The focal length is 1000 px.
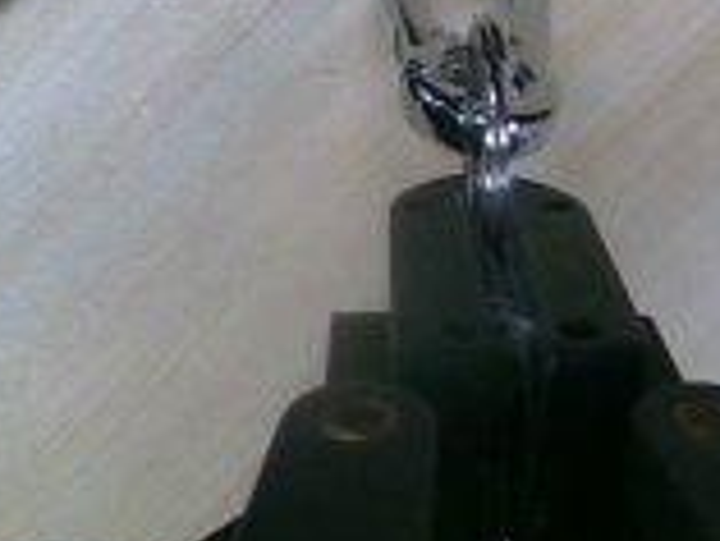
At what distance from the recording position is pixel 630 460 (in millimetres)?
74

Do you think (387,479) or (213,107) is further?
(213,107)

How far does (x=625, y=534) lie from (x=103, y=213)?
0.299 feet

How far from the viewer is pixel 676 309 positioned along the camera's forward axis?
0.506 feet

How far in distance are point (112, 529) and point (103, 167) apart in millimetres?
53

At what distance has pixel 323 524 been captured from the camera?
0.209 ft

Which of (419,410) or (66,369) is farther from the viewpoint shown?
(66,369)

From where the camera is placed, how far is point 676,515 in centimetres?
6.6

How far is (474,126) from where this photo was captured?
0.12m

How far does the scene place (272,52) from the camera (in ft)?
0.47

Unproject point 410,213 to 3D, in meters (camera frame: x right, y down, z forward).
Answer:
(0.006, -0.007, 0.116)

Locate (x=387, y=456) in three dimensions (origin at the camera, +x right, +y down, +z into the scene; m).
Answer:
(0.002, 0.013, 0.071)

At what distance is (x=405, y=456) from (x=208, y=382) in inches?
3.24

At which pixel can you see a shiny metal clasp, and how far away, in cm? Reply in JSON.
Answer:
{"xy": [470, 61], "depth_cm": 12.1}

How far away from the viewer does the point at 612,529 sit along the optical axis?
0.276 ft

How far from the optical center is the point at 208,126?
0.14 metres

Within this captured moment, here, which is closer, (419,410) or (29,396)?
(419,410)

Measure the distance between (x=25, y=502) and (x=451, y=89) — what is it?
0.285 ft
